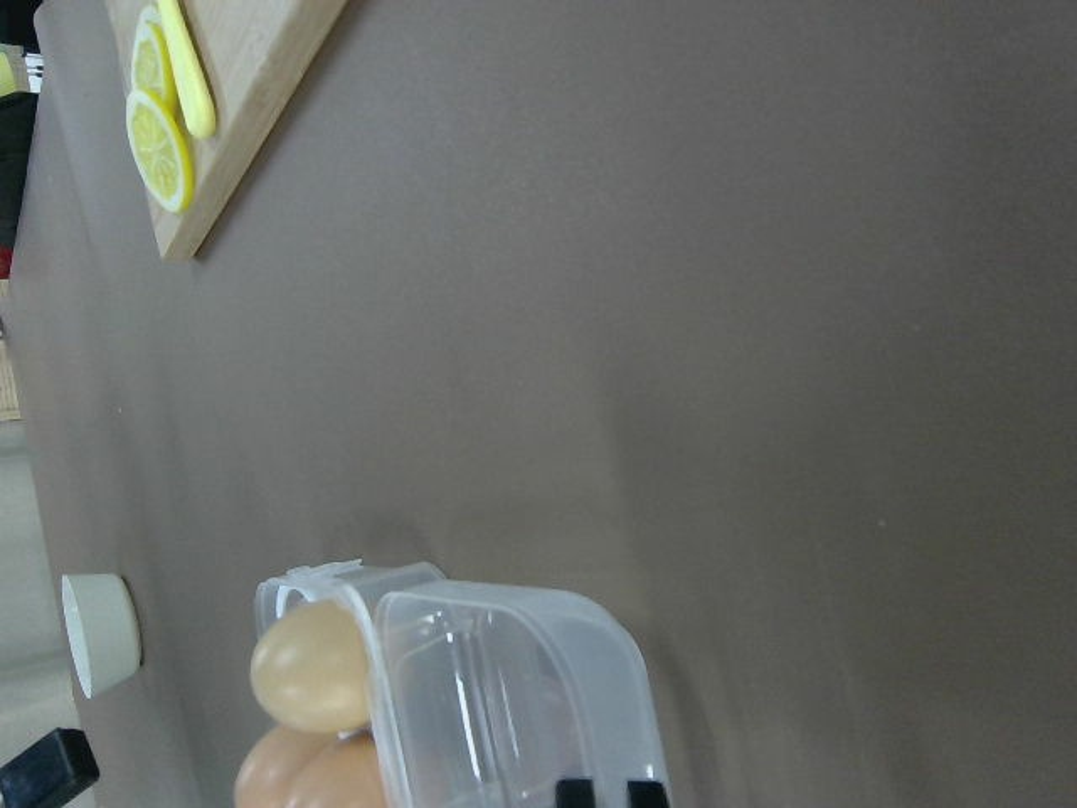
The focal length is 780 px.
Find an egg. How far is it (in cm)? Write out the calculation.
Position in the image: (308, 664)
Opposite edges: (307, 605), (311, 731)
Span in the image = √((311 − 307)² + (731 − 605)²) = 126 px
Actual span ≈ 3.9 cm
Distance = focal length × actual span / span in the image = 780 × 3.9 / 126 = 24.1 cm
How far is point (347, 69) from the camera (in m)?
0.273
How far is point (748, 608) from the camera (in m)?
0.169
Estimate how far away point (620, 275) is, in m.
0.185
